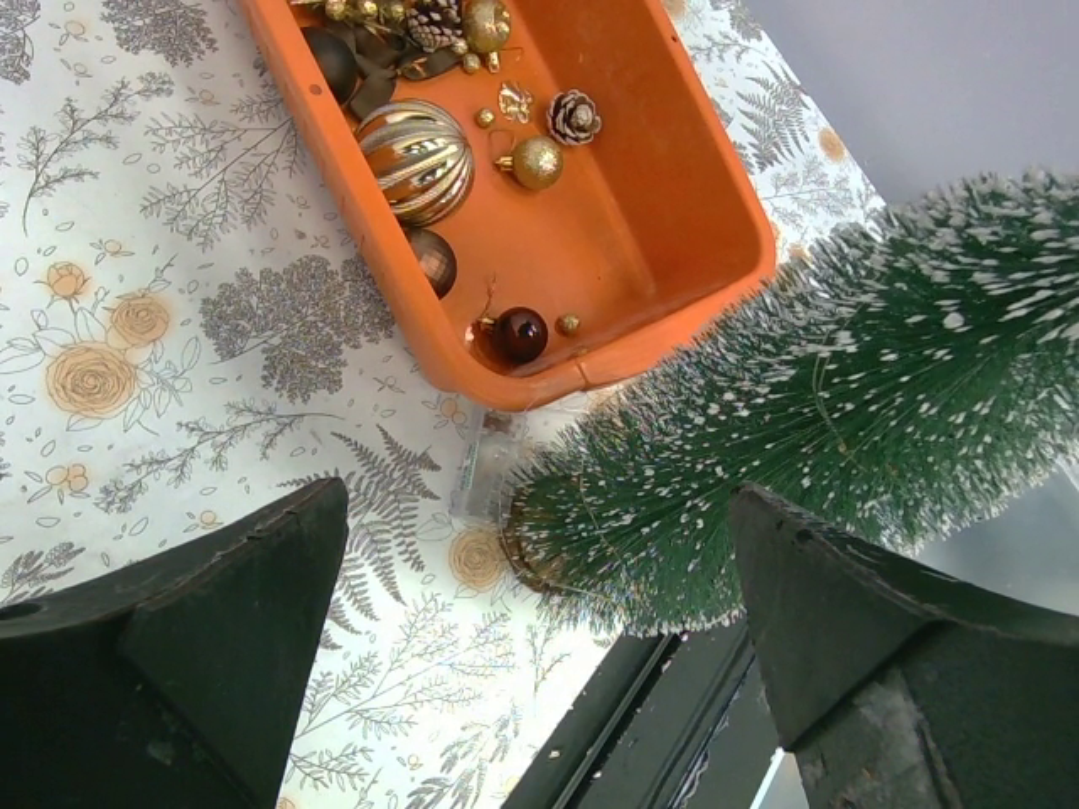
(1) Test: the pinecone at (575,122) width greater than 5 centimetres?
Solution: no
(2) Report the depth value at the orange tray.
Solution: The distance between the lens and the orange tray is 52.3 centimetres.
(3) Work out how far the pinecone at (575,122) is from the camera's viewpoint.
Solution: The pinecone at (575,122) appears at a camera distance of 49.8 centimetres.
